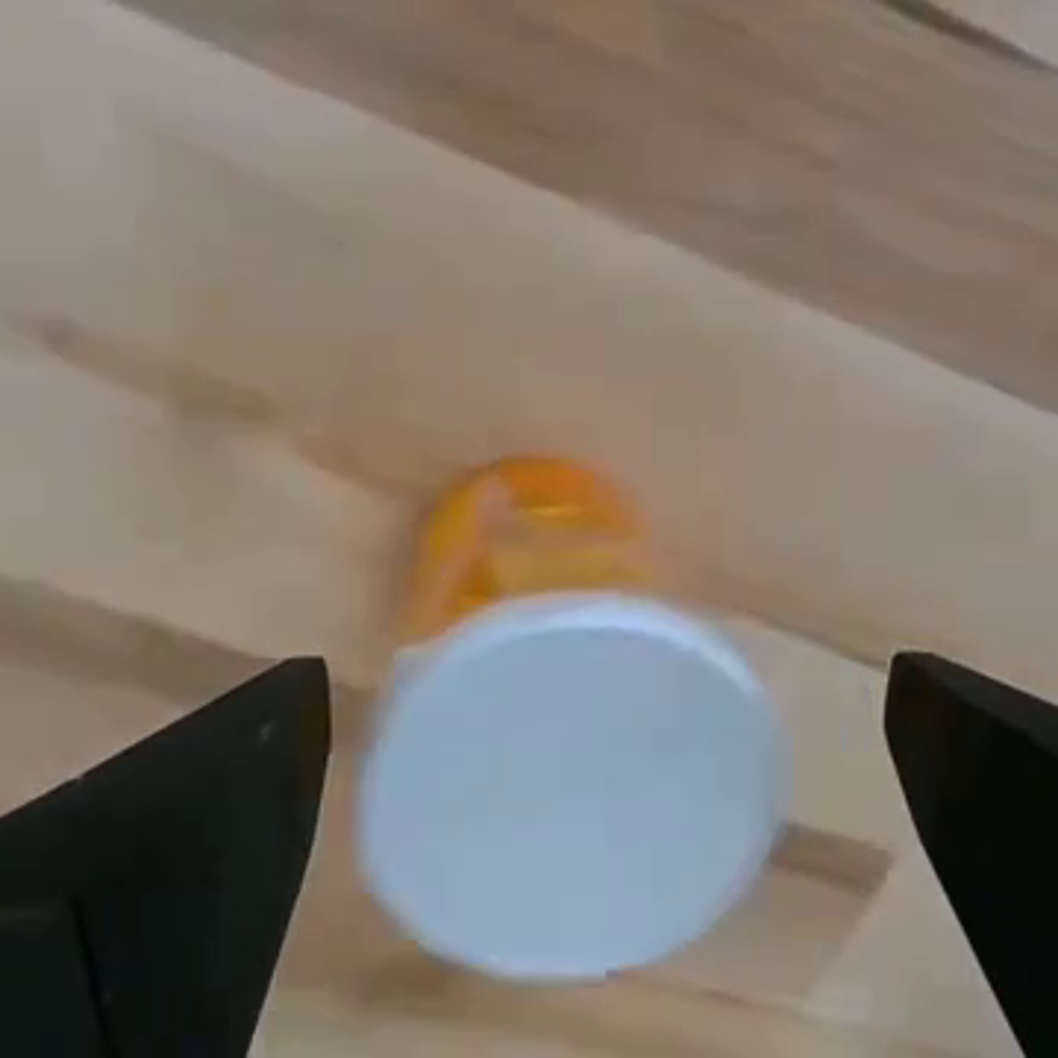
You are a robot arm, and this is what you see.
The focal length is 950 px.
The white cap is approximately 0.045 m in width.
